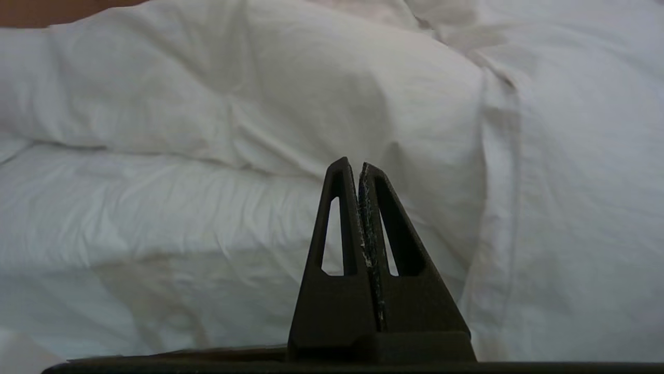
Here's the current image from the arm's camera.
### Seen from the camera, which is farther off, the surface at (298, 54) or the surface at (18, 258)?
surface at (18, 258)

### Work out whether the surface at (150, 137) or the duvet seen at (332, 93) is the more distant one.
surface at (150, 137)

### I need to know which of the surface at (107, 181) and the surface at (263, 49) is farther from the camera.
surface at (107, 181)

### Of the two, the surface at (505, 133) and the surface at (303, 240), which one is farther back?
surface at (303, 240)

